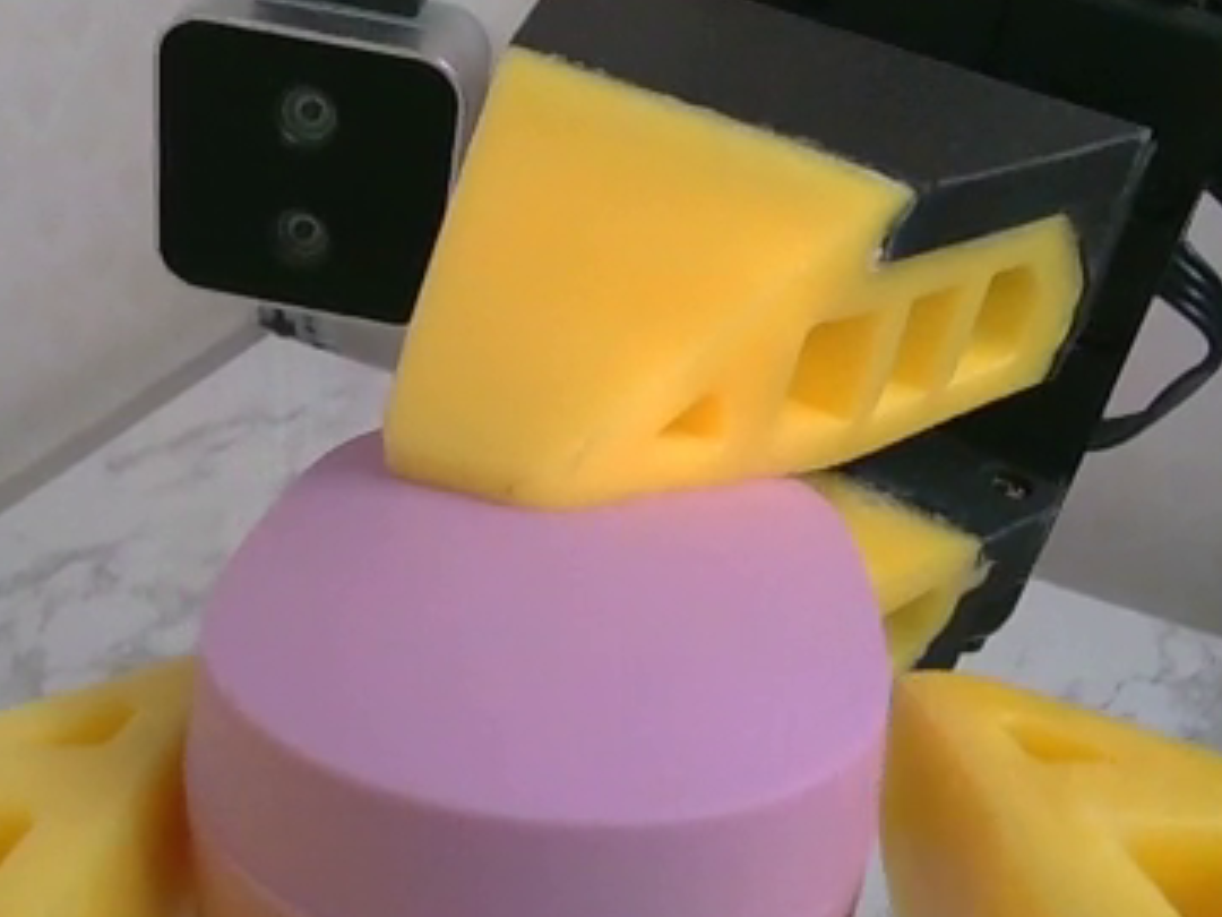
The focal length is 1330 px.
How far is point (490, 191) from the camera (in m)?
0.097
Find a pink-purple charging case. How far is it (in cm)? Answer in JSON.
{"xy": [534, 769], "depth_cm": 6.9}
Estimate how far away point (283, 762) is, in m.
0.069
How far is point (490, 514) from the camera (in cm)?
8.8
